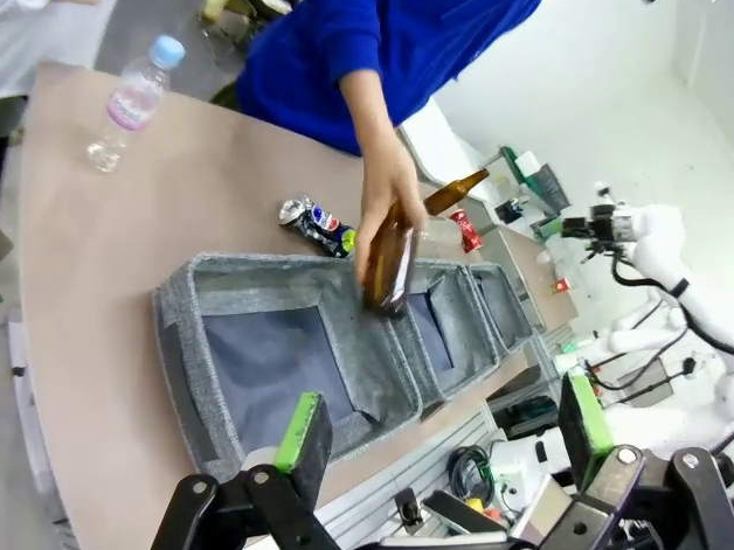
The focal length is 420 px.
From the viewpoint of this photo, point [606, 303] is 2.8 meters away.
Point [146, 18] has a depth from the camera of 1.7 meters.
Measured from the camera, point [528, 96] is 2.8 meters away.
The photo places point [622, 380] at a depth of 2.2 meters.
Behind point [111, 446], at a greater camera distance, sits point [320, 286], by 0.3 meters.
In camera coordinates, point [354, 139] has a depth of 0.9 meters.
The segment joining point [528, 96] and point [354, 139] has a length of 2.5 meters.
